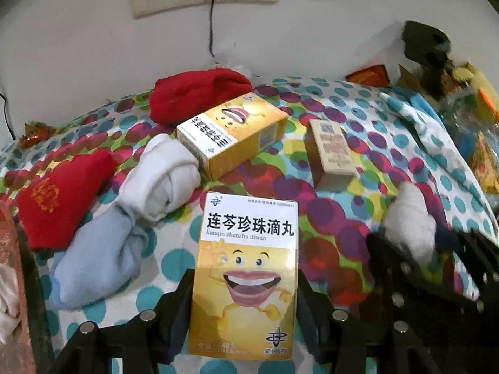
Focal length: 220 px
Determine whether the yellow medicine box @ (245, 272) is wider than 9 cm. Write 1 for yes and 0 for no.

0

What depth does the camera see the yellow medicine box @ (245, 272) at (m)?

Approximately 0.099 m.

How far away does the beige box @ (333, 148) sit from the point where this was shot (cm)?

It's roughly 15.5 cm from the lens.

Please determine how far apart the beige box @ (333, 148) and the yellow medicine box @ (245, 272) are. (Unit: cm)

It's about 12.0 cm.

